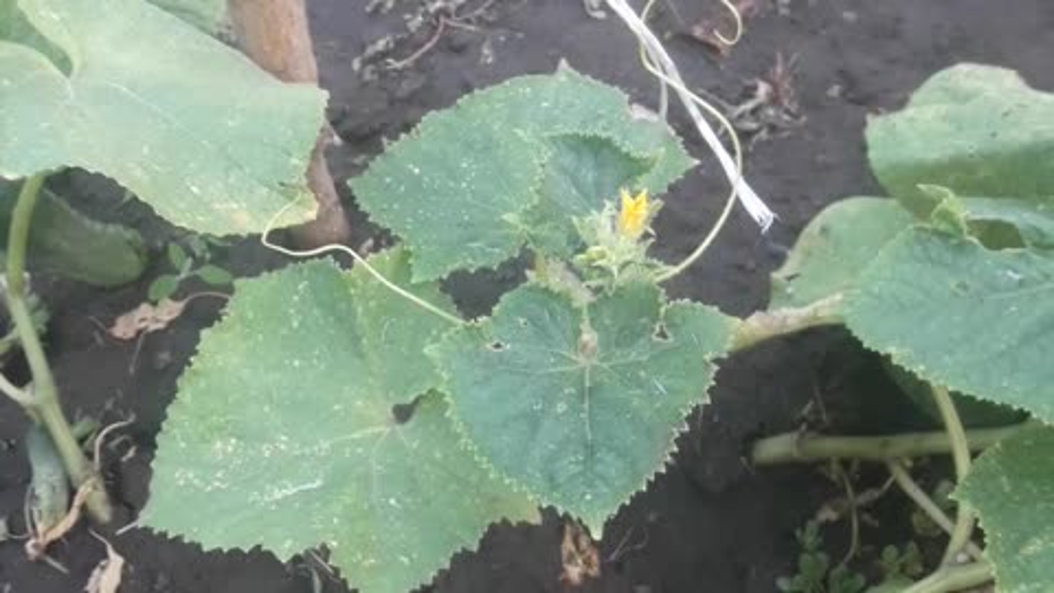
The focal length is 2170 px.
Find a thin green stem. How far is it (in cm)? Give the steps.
Pixel: (870, 446)
Opposite edges: (752, 453), (1033, 424)
Apparent span = √((1033 - 752)² + (453 - 424)²) = 282 px
Physical span ≈ 13.0 cm
Depth = focal length × physical span / apparent span = 2170 × 13.0 / 282 = 100.0 cm
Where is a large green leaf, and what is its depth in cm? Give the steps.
Pixel: (514, 170)
Opposite edges: (369, 214), (664, 126)
Apparent span = √((664 - 369)² + (214 - 126)²) = 308 px
Physical span ≈ 12.9 cm
Depth = focal length × physical span / apparent span = 2170 × 12.9 / 308 = 90.9 cm
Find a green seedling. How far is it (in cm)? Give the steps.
Pixel: (187, 269)
Opposite edges: (148, 291), (218, 244)
Apparent span = √((218 - 148)² + (291 - 244)²) = 84 px
Physical span ≈ 4.1 cm
Depth = focal length × physical span / apparent span = 2170 × 4.1 / 84 = 105.9 cm
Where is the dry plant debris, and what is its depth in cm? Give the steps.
Pixel: (578, 556)
Opposite edges: (576, 521), (580, 585)
Apparent span = √((580 - 576)² + (585 - 521)²) = 64 px
Physical span ≈ 2.9 cm
Depth = focal length × physical span / apparent span = 2170 × 2.9 / 64 = 98.3 cm
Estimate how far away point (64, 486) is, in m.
1.01
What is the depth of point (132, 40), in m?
0.90
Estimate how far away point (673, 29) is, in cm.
118.0
